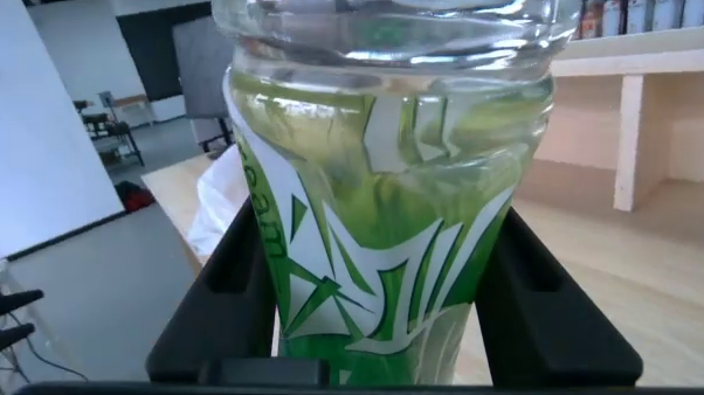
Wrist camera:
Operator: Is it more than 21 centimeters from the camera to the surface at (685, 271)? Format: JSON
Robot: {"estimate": true}
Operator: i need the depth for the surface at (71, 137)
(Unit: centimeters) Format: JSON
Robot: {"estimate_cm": 247.6}
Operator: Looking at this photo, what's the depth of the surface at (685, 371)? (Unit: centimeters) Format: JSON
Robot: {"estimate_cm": 27.2}
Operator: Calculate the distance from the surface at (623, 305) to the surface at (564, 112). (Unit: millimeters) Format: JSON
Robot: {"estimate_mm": 333}
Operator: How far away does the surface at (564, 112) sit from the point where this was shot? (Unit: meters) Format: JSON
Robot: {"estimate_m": 0.571}
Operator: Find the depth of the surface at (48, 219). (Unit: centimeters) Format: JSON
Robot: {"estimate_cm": 252.6}
